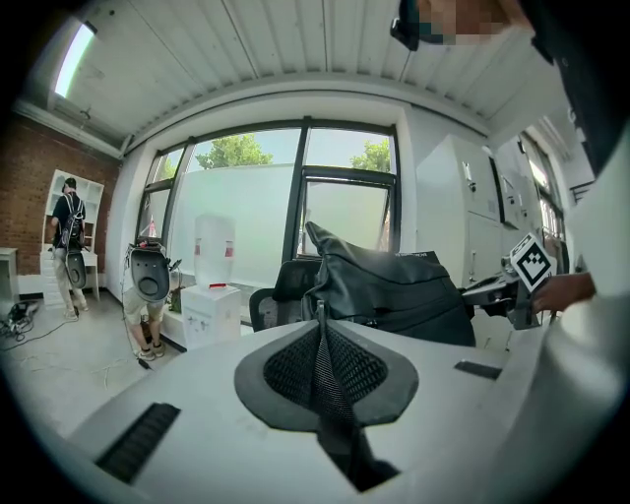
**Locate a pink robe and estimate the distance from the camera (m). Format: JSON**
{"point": null, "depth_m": null}

**Give a pixel on a chair, and its distance along the optical axis in m. Format: JSON**
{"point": [285, 291], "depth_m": 0.57}

